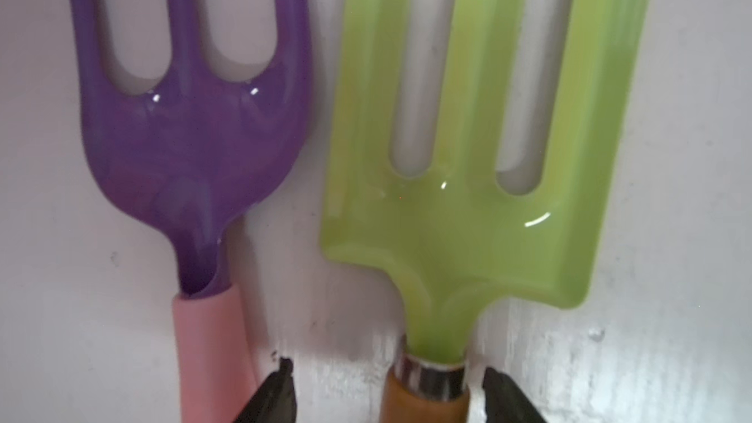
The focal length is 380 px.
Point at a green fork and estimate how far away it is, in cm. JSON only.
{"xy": [474, 213], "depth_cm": 9.3}
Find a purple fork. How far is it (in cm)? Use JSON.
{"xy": [195, 143], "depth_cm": 10.2}
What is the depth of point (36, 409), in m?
0.13
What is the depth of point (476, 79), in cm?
9.0
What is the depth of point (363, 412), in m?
0.11
